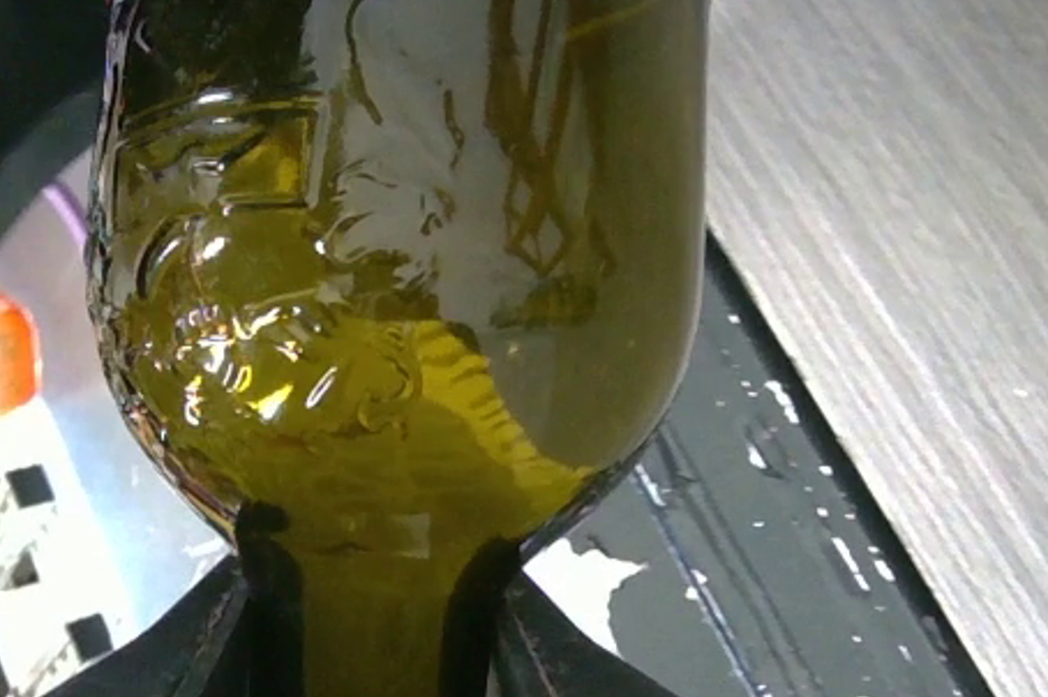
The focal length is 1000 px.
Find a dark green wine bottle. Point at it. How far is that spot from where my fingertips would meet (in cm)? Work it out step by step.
Where the fingertips would meet: at (367, 563), depth ≈ 14.9 cm
Dark green wine bottle: at (395, 181), depth ≈ 9.3 cm
Forward = object depth - fingertip depth = 9.3 - 14.9 = -5.6 cm
Right of the fingertips ≈ 0.4 cm
Down from the fingertips ≈ -4.2 cm
Total distance = √(forward² + right² + down²) = √((-5.6)² + 0.4² + (-4.2)²) = 7.0 cm
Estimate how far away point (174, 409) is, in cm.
10.5
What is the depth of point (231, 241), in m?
0.10
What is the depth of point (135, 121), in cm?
10.3
